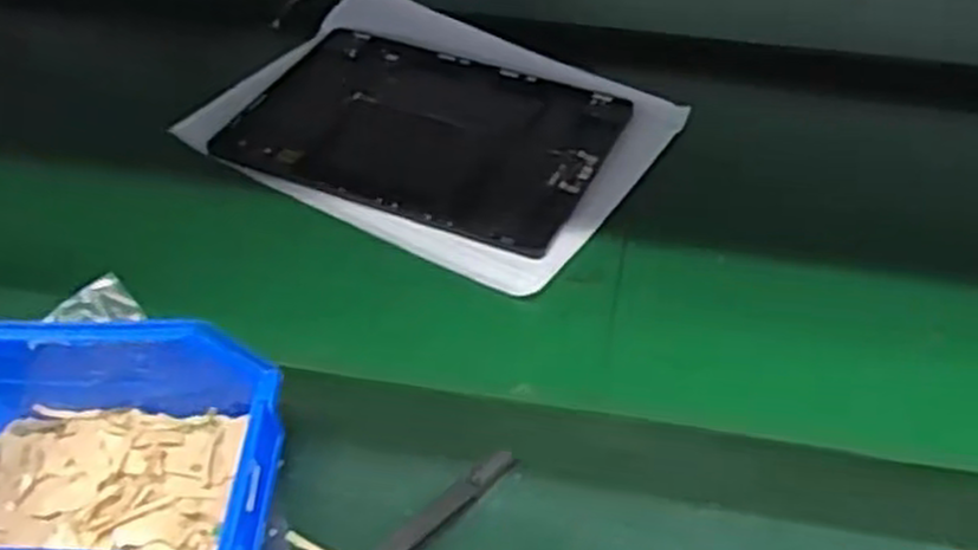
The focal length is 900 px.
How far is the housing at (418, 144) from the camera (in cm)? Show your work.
Edges: (258, 97), (590, 186)
Real size ~ 22.6 cm
Apparent size = sqrt((590 - 258)**2 + (186 - 97)**2) = 344 px
Depth = focal length * real size / apparent size = 900 * 22.6 / 344 = 59.1 cm
